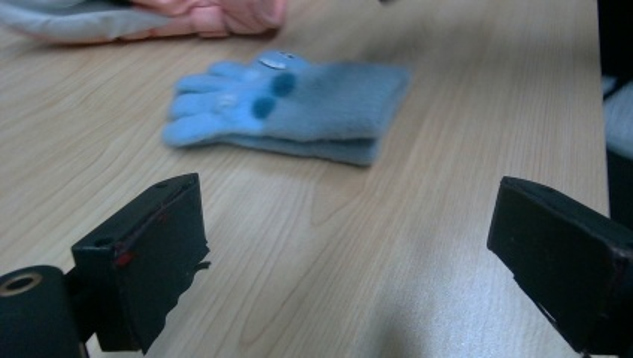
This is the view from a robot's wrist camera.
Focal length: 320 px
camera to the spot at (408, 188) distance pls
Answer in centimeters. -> 16.7 cm
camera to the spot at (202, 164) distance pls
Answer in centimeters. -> 17.7 cm
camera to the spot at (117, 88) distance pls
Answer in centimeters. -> 22.0 cm
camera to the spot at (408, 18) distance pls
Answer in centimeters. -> 28.6 cm
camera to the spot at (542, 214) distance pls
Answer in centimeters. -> 7.4 cm
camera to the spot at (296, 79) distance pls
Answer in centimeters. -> 19.0 cm
